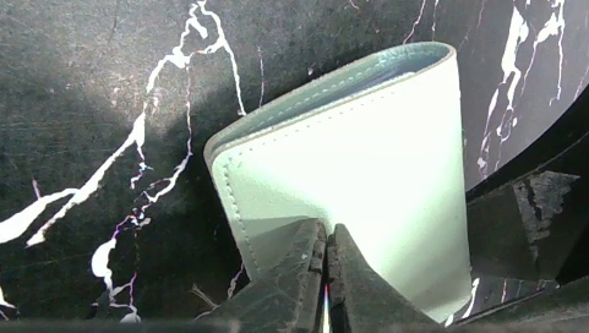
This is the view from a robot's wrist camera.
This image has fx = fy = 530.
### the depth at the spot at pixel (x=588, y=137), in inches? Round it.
7 inches.

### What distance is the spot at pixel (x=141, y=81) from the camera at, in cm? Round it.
12 centimeters.

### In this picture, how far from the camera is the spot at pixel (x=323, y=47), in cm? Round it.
15 centimeters.

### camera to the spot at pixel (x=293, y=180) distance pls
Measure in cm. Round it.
14 centimeters.

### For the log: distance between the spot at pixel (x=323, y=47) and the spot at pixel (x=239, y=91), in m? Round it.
0.03 meters.

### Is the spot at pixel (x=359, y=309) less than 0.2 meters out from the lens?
Yes.

